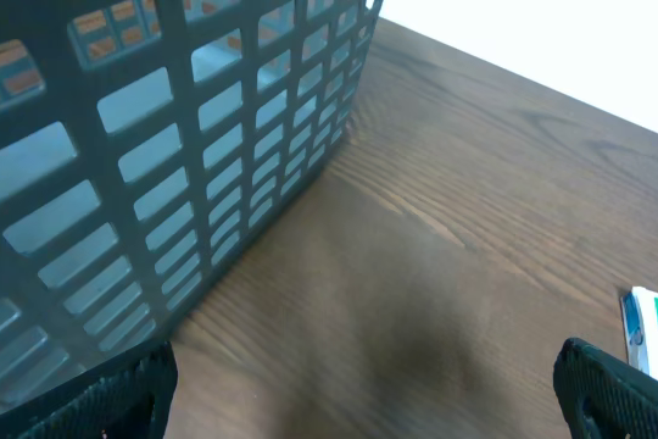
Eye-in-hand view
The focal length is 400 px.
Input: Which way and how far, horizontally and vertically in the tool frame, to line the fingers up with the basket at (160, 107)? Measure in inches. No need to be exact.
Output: 3 inches to the left, 2 inches up
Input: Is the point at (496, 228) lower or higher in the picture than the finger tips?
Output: higher
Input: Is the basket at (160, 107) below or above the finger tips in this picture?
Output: above
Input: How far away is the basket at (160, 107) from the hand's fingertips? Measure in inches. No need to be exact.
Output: 4 inches
